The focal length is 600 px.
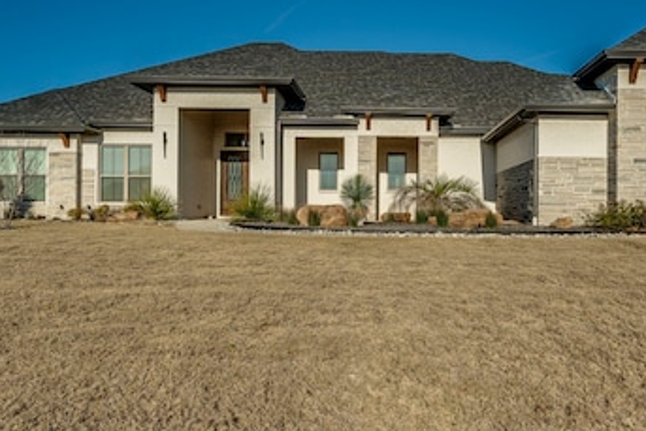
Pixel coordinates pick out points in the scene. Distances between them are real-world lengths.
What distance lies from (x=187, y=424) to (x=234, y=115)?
59.2 feet

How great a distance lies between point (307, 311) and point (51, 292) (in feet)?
10.0

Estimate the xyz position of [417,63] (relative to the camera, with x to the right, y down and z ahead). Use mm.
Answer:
(4159, -6664, 25666)

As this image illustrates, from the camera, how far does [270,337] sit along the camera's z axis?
5421mm

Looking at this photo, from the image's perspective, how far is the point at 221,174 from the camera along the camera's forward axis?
22034 mm

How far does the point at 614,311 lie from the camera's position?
231 inches

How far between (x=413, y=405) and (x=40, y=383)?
2.70 meters

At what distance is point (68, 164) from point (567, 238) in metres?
16.1

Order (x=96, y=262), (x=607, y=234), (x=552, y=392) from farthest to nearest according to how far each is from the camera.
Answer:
(x=607, y=234) → (x=96, y=262) → (x=552, y=392)

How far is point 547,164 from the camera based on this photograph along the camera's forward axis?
1469 centimetres

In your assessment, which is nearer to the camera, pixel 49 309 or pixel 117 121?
pixel 49 309

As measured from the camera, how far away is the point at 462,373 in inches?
175

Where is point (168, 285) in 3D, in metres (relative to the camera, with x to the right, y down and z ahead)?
(-1.85, 0.85, 7.58)

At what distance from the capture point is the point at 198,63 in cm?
2063

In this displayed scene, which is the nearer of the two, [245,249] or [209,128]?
[245,249]

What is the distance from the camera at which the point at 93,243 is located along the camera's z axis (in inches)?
453

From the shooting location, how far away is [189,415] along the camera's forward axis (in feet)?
13.3

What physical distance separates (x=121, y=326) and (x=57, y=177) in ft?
54.1

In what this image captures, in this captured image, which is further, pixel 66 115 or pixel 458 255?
pixel 66 115

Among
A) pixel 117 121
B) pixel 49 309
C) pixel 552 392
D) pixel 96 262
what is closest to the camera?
pixel 552 392

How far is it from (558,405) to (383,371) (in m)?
1.30

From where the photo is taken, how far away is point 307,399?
13.6ft

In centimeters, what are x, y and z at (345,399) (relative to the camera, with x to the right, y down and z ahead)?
(17, 127, 413)
